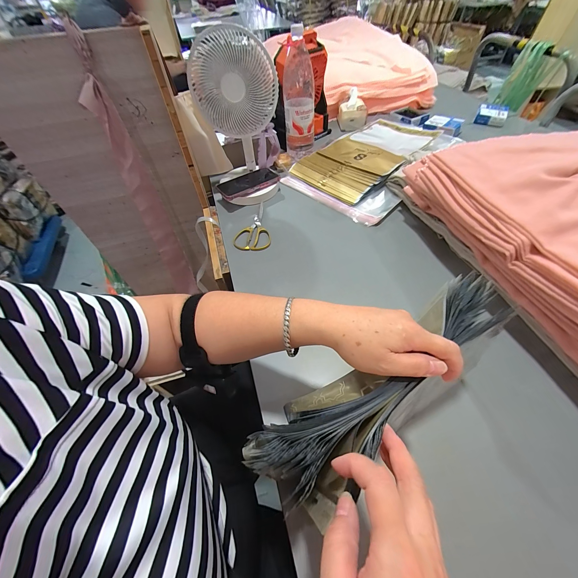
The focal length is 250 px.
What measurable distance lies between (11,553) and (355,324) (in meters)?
0.25

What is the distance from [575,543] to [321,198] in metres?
0.72

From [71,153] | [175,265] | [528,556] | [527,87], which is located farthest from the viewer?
[527,87]

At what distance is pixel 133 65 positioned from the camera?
0.49m

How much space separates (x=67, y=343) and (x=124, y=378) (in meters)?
0.06

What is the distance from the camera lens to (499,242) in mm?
414

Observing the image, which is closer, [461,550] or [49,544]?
[49,544]

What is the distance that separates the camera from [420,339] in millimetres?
219

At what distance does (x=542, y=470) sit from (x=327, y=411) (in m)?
0.35

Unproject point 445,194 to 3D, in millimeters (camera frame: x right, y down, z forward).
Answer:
(311, -187, 503)

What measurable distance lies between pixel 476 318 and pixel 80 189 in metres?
0.85

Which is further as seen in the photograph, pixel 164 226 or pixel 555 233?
pixel 164 226

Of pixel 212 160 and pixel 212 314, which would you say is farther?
pixel 212 160

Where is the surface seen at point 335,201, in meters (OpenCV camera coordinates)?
(0.125, -0.234, 0.680)

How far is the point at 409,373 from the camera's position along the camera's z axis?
0.22 meters

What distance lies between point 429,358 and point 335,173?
645mm

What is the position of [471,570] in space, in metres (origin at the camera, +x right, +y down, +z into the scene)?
(0.206, 0.318, 0.286)

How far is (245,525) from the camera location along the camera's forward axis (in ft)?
1.12

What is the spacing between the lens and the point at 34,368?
0.19 meters

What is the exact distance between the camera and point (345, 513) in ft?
0.54

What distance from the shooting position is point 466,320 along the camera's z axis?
258mm

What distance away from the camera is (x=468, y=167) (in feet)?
1.57

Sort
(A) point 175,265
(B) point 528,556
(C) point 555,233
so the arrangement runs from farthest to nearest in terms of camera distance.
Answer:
(A) point 175,265, (C) point 555,233, (B) point 528,556
